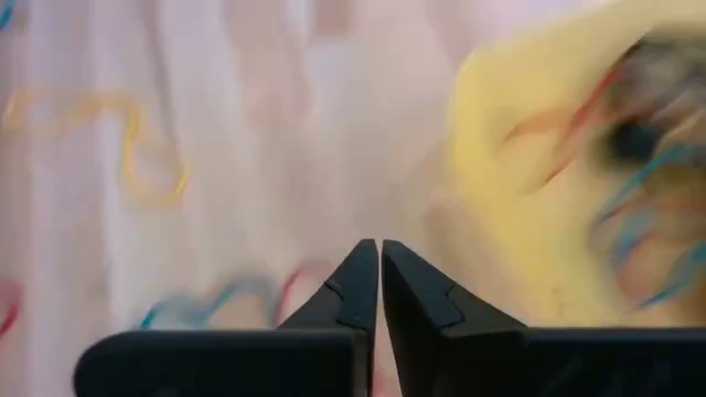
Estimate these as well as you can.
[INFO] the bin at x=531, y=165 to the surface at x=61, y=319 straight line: 27.0 centimeters
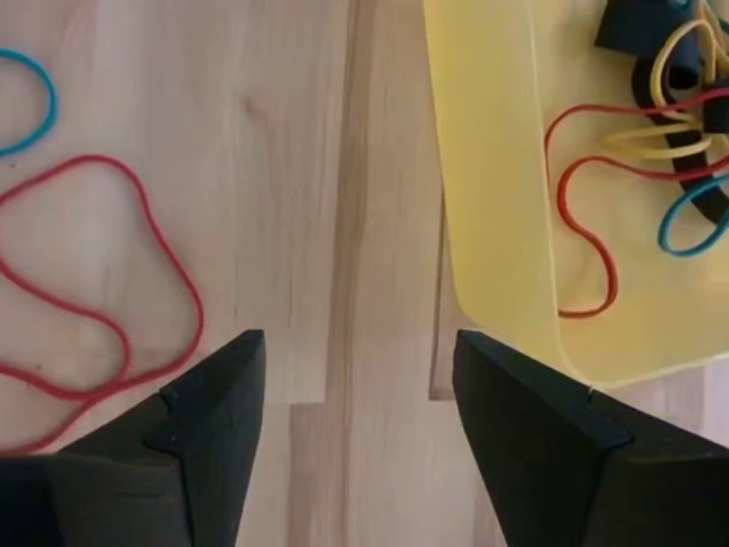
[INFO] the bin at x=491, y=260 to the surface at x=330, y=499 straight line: 10.9 centimeters
